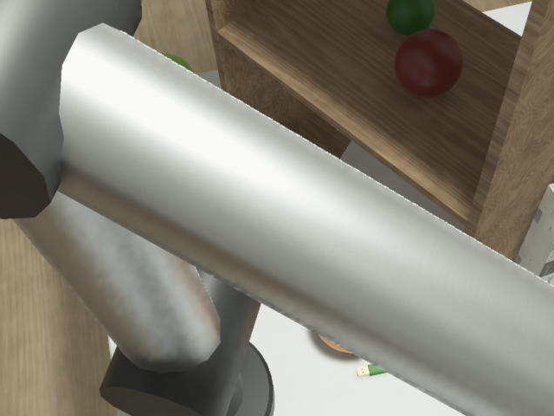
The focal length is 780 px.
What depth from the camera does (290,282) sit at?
36.4 centimetres

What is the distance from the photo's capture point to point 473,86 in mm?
681

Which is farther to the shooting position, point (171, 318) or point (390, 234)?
point (171, 318)

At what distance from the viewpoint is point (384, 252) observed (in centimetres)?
36.3

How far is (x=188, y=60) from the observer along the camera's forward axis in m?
1.883

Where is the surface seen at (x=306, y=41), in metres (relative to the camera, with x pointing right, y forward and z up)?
(0.027, 0.719, 0.153)

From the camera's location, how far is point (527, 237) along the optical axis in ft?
2.540

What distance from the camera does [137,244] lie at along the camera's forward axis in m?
0.468

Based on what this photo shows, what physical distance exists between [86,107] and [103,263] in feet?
0.484

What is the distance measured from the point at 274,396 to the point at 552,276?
0.307 metres

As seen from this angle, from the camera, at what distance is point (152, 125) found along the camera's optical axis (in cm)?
34.3

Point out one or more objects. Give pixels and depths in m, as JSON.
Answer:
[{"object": "ball", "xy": [428, 63], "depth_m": 0.632}]

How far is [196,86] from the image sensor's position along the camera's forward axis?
1.192 feet

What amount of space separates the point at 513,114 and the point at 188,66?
1.858 feet

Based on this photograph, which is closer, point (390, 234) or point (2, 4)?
point (2, 4)

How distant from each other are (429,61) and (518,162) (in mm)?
116

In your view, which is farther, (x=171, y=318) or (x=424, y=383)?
(x=171, y=318)

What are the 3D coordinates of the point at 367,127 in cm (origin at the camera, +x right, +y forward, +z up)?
(7.7, 66.5, 6.8)
